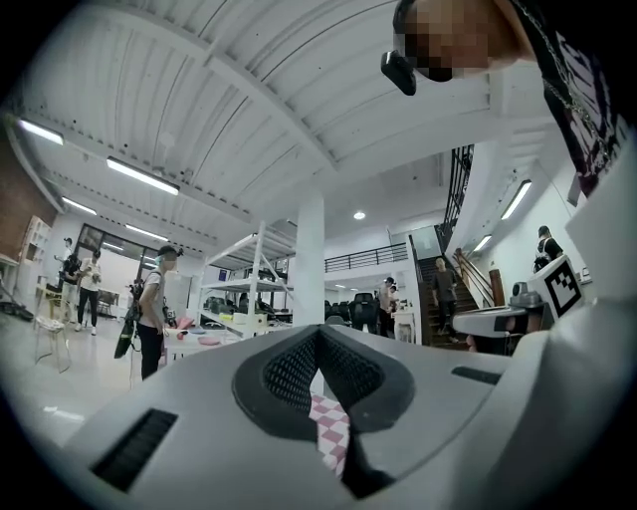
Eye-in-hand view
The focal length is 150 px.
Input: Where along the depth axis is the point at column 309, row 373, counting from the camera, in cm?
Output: Roughly 8.5 cm.
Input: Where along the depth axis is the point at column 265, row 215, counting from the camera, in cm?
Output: Roughly 252.2 cm.
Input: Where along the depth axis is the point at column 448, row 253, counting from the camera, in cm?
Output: Roughly 426.6 cm.
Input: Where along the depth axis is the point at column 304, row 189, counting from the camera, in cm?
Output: Roughly 200.5 cm.
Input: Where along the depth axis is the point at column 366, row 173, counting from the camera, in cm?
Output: Roughly 152.5 cm.
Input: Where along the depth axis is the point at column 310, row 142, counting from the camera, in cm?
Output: Roughly 128.5 cm.
